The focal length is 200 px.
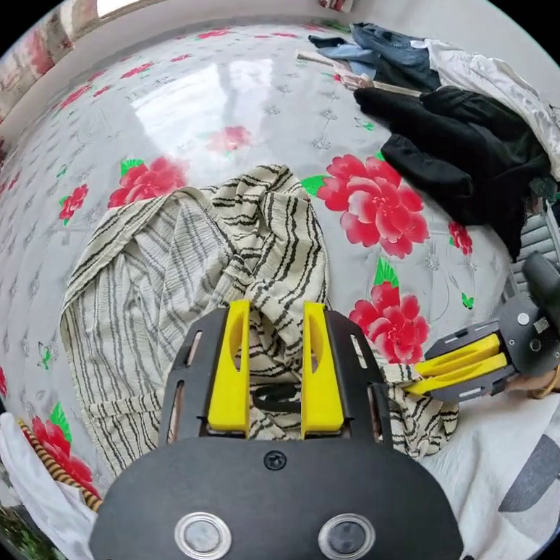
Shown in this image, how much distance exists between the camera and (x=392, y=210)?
0.30 metres

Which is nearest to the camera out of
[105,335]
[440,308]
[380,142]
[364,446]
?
[364,446]

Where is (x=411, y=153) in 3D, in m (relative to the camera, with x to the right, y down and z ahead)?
(0.270, -0.271, 0.330)

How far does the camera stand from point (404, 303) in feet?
0.85

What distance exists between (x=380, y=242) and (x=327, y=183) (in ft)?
0.40

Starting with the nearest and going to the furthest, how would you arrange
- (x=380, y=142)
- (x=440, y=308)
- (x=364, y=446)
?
(x=364, y=446) → (x=440, y=308) → (x=380, y=142)

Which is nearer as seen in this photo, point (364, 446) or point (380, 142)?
point (364, 446)

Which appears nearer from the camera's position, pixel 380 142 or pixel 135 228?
pixel 135 228

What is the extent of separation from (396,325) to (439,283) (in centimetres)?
12.3

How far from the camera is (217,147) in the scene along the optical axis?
0.989 feet

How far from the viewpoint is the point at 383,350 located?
0.24m

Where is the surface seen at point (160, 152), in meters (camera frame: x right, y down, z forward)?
(-0.215, -0.240, 0.298)

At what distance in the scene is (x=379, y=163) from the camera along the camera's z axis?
33.4cm

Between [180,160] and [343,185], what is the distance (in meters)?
0.27

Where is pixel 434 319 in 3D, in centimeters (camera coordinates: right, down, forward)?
(24.0, 5.5, 25.8)

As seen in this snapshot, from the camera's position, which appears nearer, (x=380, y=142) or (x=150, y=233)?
(x=150, y=233)

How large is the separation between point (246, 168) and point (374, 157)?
9.82 inches

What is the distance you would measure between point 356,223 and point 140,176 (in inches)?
14.44

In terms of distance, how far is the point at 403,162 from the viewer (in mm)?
322

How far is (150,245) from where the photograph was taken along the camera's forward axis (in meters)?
0.23

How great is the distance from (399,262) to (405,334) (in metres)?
0.11

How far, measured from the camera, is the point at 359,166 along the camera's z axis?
0.32 metres

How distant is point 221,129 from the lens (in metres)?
0.31
